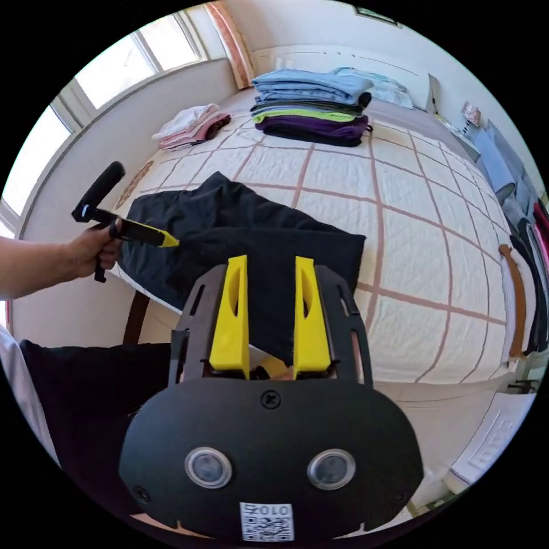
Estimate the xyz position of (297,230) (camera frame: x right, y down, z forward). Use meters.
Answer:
(0.041, -0.092, 0.292)

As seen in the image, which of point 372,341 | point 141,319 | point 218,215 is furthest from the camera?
point 141,319

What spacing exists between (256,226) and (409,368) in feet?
1.357

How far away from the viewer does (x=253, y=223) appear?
33.0 cm

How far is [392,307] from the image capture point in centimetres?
24.5

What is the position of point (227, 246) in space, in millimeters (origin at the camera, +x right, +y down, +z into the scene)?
(-99, -66, 316)

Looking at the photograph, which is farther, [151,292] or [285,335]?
[151,292]

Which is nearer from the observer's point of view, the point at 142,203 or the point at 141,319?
the point at 142,203

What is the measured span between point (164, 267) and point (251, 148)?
49.1cm

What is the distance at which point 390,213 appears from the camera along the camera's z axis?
0.299m

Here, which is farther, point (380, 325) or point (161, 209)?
point (161, 209)

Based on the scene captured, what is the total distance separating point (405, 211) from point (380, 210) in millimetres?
76

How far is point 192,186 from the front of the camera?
454 millimetres

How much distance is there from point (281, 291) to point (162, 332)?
1249 millimetres

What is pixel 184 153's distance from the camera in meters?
0.577

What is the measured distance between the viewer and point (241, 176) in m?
0.415

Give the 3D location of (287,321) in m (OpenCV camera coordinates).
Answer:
(0.020, 0.071, 0.268)

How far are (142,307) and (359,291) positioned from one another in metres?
1.533

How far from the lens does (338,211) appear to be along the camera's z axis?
32.0 cm

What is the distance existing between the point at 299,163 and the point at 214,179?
0.248m

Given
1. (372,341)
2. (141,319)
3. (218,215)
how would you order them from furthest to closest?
(141,319)
(218,215)
(372,341)

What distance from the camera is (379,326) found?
24.1 cm

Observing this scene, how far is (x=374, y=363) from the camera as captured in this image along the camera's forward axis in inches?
8.86
